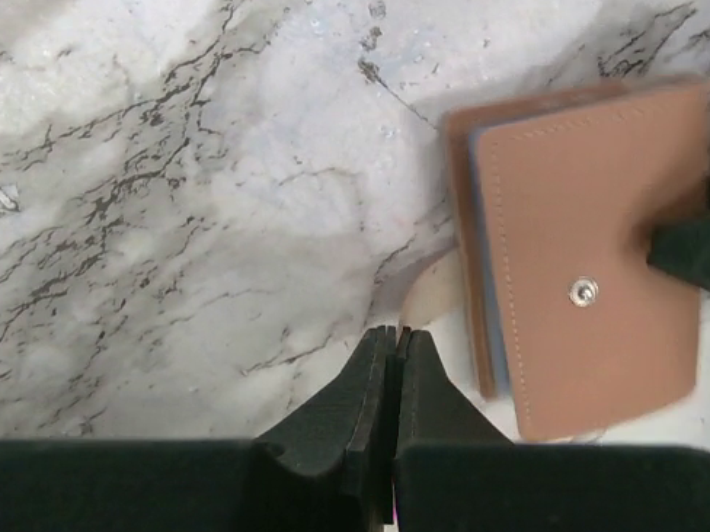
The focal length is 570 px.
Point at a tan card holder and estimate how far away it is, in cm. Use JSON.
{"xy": [575, 172], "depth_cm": 15.4}
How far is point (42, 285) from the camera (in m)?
0.15
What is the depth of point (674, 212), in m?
0.17
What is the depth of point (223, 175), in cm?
15.4
